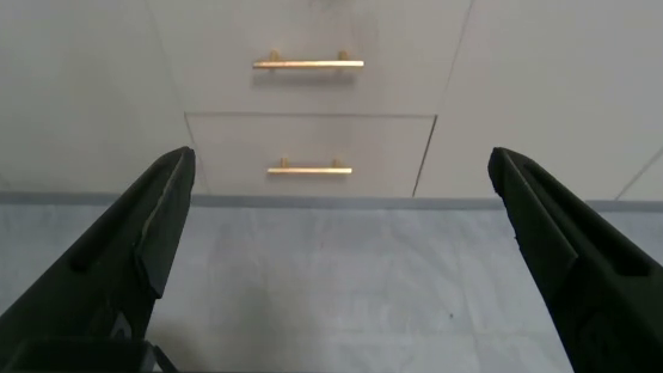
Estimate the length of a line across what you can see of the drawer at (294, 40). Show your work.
Physical size ≈ 40.5 cm
Edges: (161, 40), (457, 42)
Size in the image = sqrt((457 - 161)^2 + (42 - 40)^2) = 296 px
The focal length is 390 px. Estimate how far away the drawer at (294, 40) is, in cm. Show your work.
Distance from the camera = focal length * physical size / size in the image = 390 * 40.5 / 296 = 53.4 cm
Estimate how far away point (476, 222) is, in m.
0.806
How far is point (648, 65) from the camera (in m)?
0.561
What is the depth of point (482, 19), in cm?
50.6
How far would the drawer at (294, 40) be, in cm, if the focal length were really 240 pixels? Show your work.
Distance from the camera = focal length * physical size / size in the image = 240 * 40.5 / 296 = 32.8 cm
